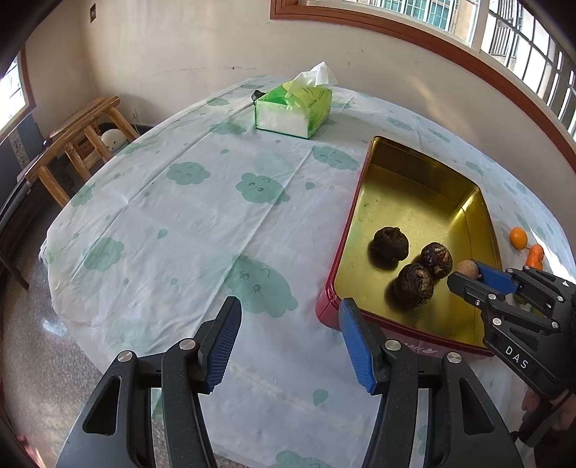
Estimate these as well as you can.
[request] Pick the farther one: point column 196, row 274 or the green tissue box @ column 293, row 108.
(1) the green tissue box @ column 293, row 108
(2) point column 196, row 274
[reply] 1
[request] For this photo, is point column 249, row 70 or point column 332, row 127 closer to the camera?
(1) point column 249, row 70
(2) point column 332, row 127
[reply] 2
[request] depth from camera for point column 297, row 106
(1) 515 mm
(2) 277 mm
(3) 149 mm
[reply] 2
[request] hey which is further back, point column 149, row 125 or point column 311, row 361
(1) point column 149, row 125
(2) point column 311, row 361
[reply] 1
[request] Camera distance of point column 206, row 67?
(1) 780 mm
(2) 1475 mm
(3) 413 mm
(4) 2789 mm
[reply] 1
